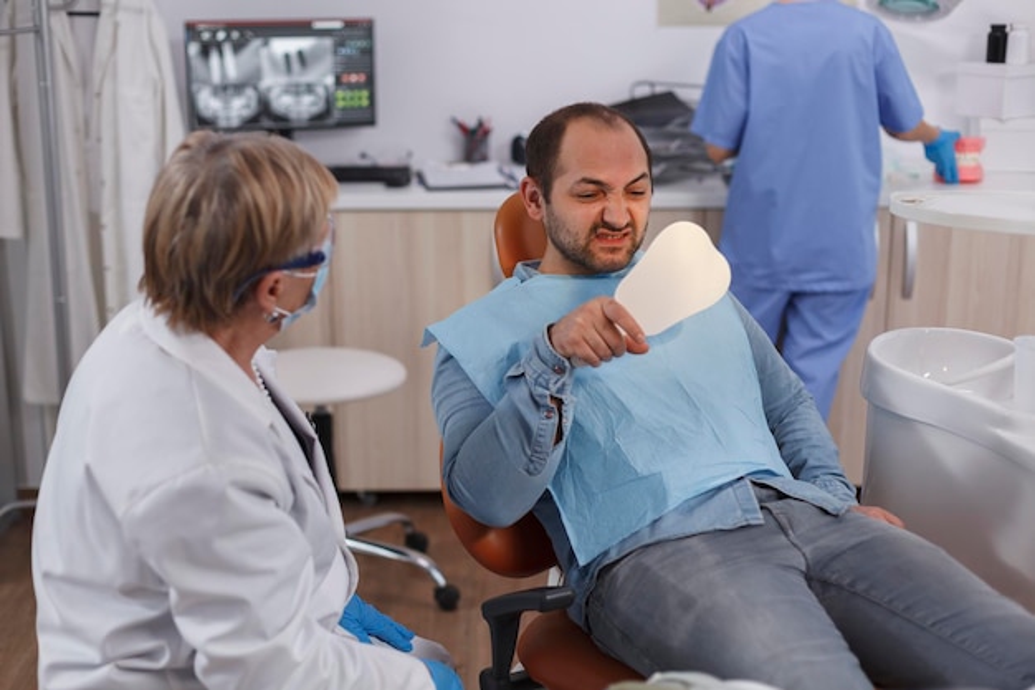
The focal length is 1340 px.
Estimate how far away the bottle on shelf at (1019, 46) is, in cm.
332.0
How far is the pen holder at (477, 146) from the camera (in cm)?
349.2
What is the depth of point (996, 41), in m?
3.34
